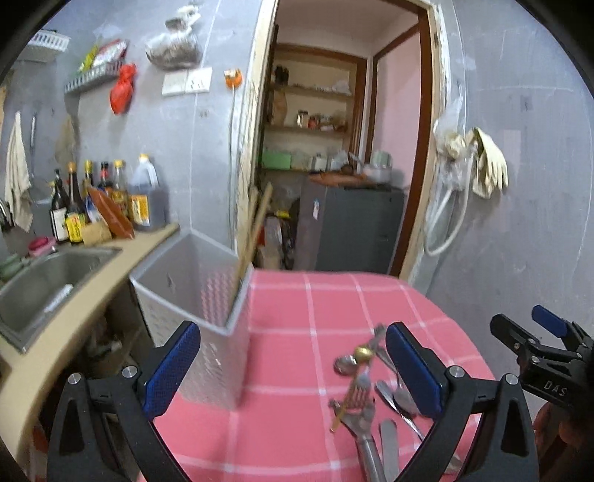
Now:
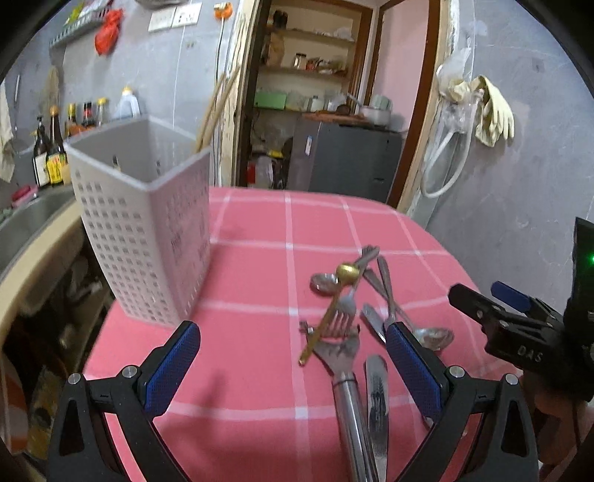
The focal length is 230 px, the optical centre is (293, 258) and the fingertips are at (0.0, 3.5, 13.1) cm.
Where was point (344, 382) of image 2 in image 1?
[365, 442]
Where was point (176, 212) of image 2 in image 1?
[237, 334]
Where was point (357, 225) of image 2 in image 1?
[369, 305]
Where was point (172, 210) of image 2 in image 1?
[235, 336]
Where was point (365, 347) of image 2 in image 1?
[379, 414]
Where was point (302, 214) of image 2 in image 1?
[321, 299]
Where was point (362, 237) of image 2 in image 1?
[374, 316]
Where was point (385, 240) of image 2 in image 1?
[394, 316]
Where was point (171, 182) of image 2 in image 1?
[238, 319]
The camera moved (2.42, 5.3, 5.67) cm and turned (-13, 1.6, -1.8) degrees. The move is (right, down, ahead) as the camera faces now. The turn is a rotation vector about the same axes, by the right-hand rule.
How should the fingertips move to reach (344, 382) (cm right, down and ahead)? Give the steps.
In image 1: (365, 442)
Lens distortion: too large to triangulate
Depth by eye: about 14.9 cm
Right of the camera: about 3.8 cm
Down from the camera: about 9.2 cm
Offset = (right, down, depth) - fingertips = (3.8, 9.2, 14.9) - (0.0, 3.5, 13.1) = (3.8, 5.7, 1.8) cm
Is that point where the fingertips would close? no
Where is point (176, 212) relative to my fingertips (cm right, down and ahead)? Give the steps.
In image 1: (237, 334)
Lens distortion: too large to triangulate
Depth by eye: about 14.5 cm
Right of the camera: about -8.3 cm
Down from the camera: about -3.3 cm
Offset = (right, down, depth) - fingertips = (-8.3, -3.3, 14.5) - (0.0, 3.5, 13.1) = (-8.3, -6.8, 1.4) cm
Is that point where the fingertips would close? no
